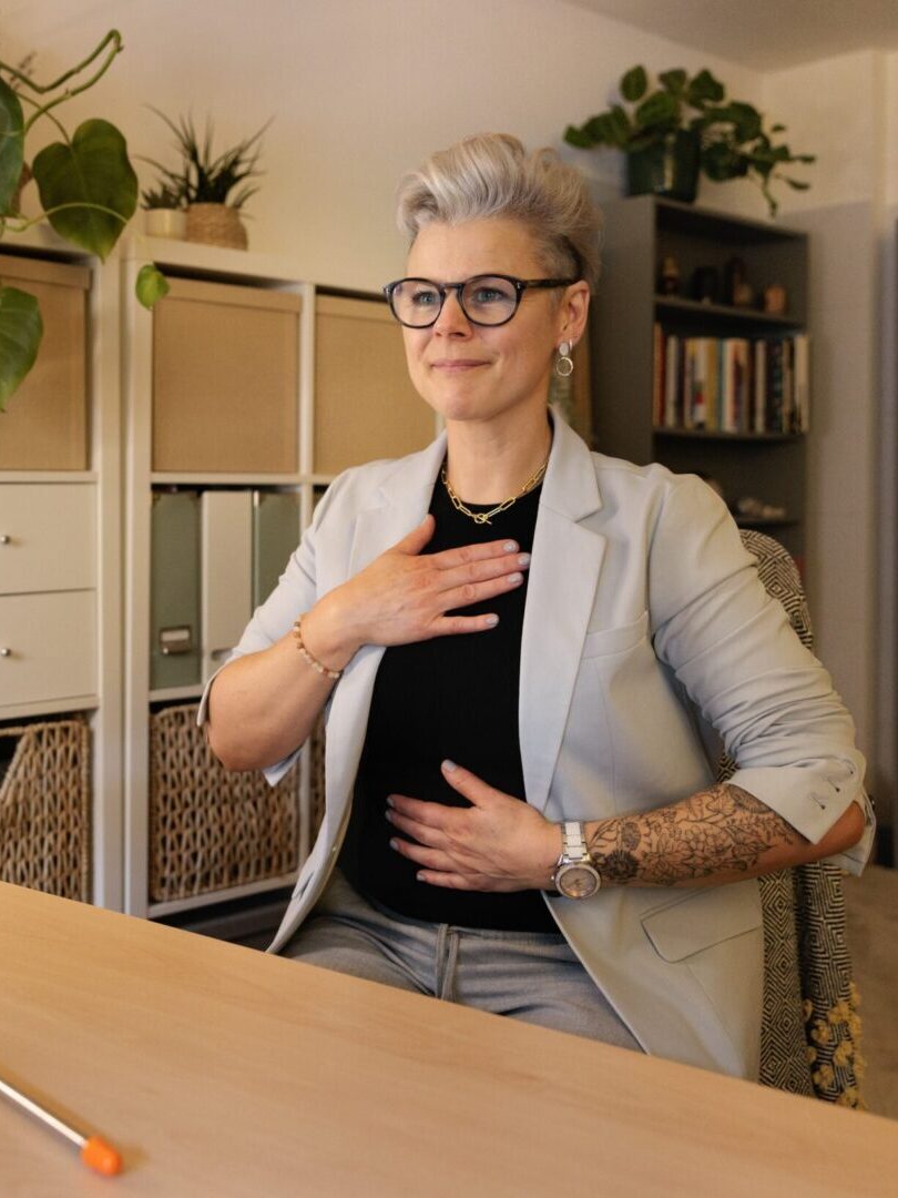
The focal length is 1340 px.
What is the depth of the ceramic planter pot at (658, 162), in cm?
421.9
